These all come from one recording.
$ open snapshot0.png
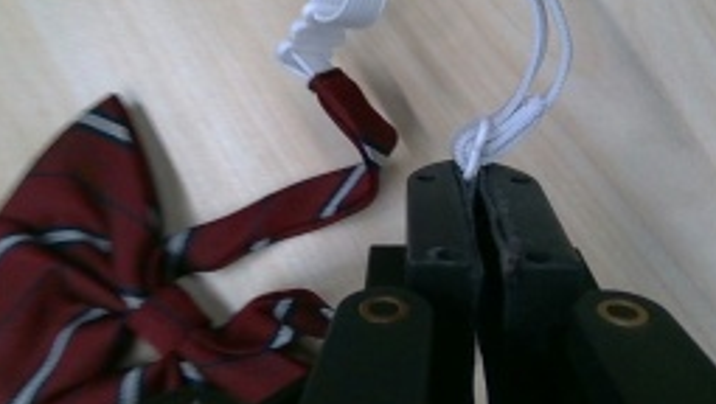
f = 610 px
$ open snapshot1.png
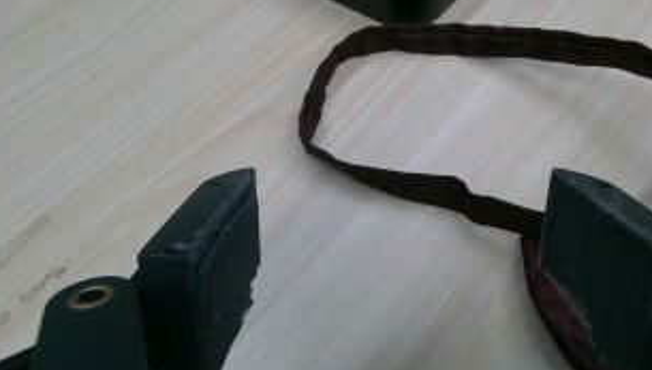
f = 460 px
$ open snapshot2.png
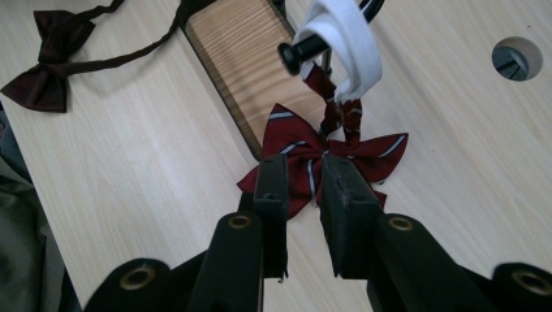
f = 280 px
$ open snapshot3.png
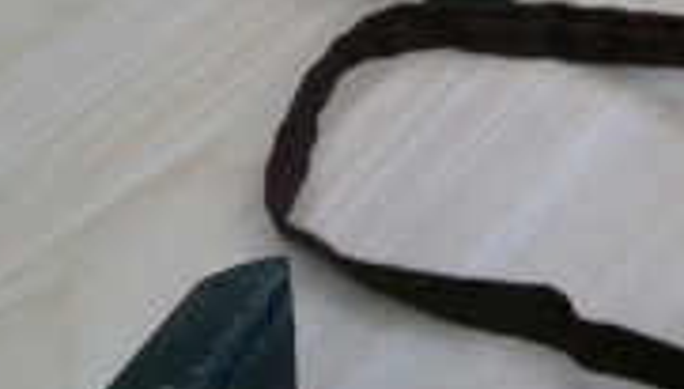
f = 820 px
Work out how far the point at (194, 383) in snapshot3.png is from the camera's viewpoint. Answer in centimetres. 7.4
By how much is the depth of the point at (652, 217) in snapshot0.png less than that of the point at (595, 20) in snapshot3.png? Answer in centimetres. 3.3
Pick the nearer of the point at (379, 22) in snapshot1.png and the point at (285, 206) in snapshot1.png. point at (285, 206) in snapshot1.png
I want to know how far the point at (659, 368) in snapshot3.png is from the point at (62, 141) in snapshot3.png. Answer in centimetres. 15.0
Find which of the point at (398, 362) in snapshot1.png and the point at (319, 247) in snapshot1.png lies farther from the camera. point at (319, 247) in snapshot1.png
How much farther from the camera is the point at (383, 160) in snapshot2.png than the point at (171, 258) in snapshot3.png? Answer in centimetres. 7.5
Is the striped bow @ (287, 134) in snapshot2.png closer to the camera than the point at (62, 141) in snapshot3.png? no
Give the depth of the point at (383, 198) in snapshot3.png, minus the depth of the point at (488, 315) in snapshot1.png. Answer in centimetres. 4.0
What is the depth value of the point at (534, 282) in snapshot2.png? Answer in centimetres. 5.7
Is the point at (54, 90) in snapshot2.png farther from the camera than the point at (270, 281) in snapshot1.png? yes
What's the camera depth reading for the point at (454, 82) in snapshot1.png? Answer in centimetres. 19.7
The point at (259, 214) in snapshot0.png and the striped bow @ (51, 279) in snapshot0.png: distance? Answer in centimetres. 6.0
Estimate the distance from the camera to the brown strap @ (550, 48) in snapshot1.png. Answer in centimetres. 18.8
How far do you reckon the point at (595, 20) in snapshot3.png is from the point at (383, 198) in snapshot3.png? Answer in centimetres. 6.8
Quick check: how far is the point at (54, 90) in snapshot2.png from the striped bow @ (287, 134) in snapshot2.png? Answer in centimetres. 26.8
